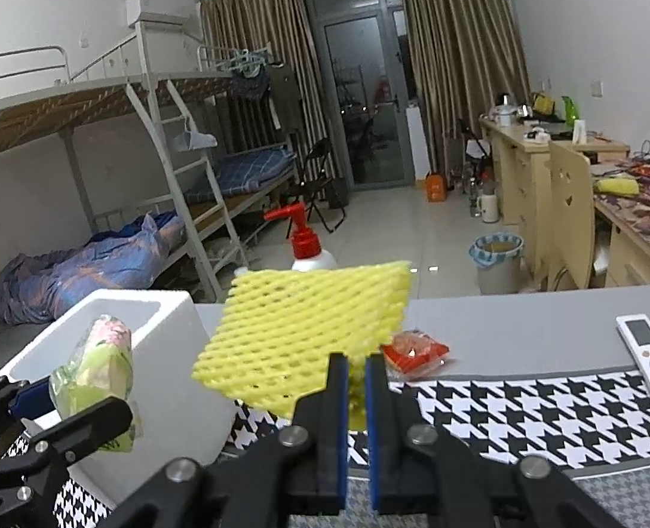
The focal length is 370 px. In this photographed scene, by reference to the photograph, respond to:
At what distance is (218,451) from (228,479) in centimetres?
31.6

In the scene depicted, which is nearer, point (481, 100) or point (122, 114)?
point (122, 114)

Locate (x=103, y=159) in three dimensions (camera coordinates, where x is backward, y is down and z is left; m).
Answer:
(-2.505, -0.849, 1.825)

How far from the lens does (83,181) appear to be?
2318 mm

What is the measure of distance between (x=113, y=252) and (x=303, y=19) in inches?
123.24

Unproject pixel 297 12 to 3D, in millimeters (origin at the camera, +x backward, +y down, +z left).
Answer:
(-3239, -2684, 347)

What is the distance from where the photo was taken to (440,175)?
11.630 ft

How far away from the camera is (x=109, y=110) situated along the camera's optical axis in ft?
7.238

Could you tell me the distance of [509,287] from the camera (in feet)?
5.454

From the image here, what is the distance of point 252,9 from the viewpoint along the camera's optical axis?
10.865ft

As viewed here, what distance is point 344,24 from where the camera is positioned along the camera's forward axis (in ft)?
11.010

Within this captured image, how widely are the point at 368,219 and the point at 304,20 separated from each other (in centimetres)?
229.5

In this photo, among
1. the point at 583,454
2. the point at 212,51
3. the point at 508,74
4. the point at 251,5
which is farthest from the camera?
the point at 212,51

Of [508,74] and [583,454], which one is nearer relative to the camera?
[583,454]

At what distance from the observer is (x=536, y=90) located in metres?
2.706

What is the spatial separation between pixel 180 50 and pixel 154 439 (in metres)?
4.232

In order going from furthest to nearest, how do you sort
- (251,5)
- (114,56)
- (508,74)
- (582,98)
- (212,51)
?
1. (212,51)
2. (251,5)
3. (508,74)
4. (114,56)
5. (582,98)

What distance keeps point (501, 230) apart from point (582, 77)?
4.111 feet

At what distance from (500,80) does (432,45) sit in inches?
30.01

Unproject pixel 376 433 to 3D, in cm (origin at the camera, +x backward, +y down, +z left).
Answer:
(-8.0, 4.0, -1.2)

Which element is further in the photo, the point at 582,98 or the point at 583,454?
the point at 582,98

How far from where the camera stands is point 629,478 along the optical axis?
184 millimetres

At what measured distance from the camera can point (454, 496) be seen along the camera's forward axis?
5.7 cm
